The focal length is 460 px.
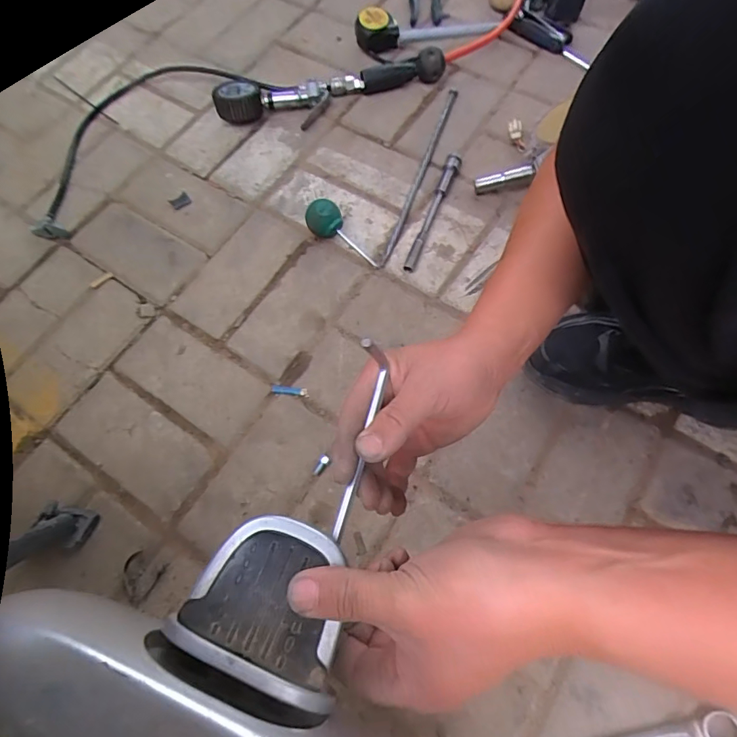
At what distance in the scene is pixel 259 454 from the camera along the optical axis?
0.523 meters

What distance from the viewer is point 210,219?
2.147 feet

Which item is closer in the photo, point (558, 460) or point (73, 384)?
point (558, 460)

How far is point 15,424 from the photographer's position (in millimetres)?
549

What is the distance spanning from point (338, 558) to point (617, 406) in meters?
0.416

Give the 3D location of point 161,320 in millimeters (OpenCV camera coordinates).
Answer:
(-269, -62, 596)

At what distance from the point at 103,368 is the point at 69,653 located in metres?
0.445

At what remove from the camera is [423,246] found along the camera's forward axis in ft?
2.001

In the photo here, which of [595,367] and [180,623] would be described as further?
[595,367]

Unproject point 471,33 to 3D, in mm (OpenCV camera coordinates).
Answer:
(162, -528, 722)

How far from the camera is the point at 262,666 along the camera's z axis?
211 millimetres

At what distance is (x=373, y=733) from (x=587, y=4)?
98.5cm

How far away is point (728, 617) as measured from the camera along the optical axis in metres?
0.168

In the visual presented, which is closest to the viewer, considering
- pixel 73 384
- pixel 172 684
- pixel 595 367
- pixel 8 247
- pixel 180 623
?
pixel 172 684

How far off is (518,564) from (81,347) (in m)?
0.591

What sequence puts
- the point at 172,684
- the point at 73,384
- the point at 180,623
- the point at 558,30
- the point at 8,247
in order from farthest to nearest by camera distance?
the point at 558,30 > the point at 8,247 > the point at 73,384 > the point at 180,623 > the point at 172,684

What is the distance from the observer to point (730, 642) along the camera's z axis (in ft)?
0.548

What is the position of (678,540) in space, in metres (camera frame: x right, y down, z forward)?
(0.132, 0.073, 0.195)

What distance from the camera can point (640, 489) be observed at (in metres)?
0.487

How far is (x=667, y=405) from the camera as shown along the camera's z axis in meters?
0.514

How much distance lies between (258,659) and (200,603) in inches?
1.57

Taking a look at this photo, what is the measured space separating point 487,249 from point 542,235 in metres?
0.296

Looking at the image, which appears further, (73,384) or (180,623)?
(73,384)
